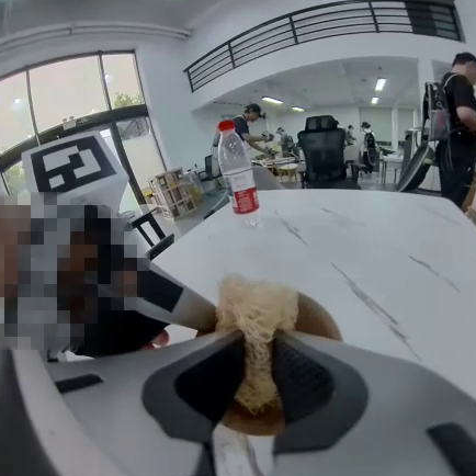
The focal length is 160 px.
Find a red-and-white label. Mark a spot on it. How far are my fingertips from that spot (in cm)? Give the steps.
Where the fingertips would meet: pixel (250, 325), depth: about 10.7 cm
Red-and-white label: pixel (242, 189), depth: about 32.3 cm
Ahead = object depth - fingertip depth = 32.3 - 10.7 = 21.6 cm
Right of the fingertips: about -3.0 cm
Down from the fingertips: about -17.2 cm
Distance = sqrt(ahead^2 + right^2 + down^2) = sqrt(21.6^2 + (-3.0)^2 + (-17.2)^2) = 27.8 cm
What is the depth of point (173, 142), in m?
3.481
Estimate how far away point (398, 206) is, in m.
0.332
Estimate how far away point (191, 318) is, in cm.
11.2
